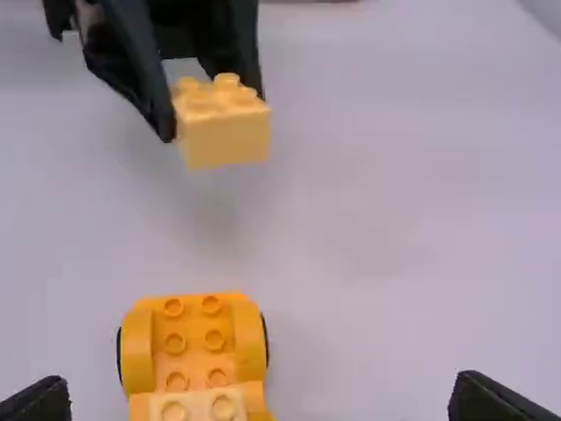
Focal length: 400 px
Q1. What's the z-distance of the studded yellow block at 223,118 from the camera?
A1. 5.4 in or so.

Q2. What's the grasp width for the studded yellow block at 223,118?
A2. About 1.3 in across.

